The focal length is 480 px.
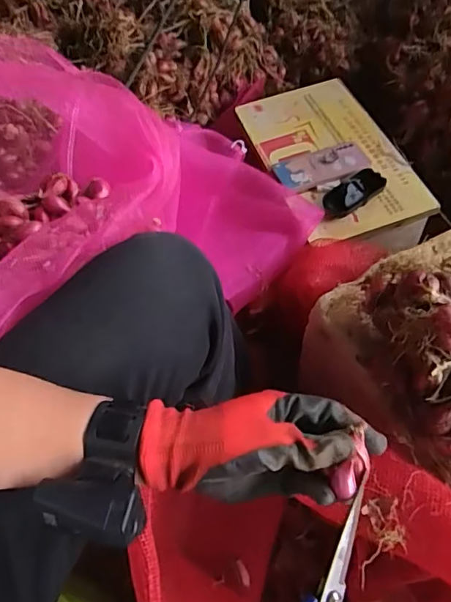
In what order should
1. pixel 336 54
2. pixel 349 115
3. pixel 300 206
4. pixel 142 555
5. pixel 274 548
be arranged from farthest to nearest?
pixel 336 54
pixel 349 115
pixel 300 206
pixel 274 548
pixel 142 555

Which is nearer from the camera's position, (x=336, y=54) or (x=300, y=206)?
(x=300, y=206)

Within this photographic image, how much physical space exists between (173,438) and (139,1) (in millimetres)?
1400

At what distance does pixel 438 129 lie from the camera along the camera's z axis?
951 millimetres

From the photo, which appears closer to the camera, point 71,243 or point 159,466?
point 159,466

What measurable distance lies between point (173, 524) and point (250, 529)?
0.324 ft

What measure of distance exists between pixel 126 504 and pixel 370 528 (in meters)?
0.244

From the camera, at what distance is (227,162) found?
0.822 metres

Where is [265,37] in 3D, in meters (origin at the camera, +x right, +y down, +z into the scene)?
(0.096, -0.626, 1.177)

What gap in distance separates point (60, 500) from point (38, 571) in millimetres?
114

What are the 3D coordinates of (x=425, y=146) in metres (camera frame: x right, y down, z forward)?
(0.395, -0.302, 0.966)

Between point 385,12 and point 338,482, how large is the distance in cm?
126.7

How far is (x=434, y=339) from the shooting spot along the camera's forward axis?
0.435m

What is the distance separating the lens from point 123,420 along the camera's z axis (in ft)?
1.068

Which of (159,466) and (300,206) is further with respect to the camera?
(300,206)

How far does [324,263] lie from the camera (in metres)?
0.703

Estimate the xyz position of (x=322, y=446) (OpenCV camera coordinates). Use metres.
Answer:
(0.066, 0.099, 0.324)

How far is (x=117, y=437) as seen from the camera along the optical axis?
319mm

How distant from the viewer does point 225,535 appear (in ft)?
1.914

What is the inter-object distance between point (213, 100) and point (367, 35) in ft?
1.537

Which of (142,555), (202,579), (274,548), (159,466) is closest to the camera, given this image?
(159,466)

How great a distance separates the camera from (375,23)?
1234 mm

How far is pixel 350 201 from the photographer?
2.741ft
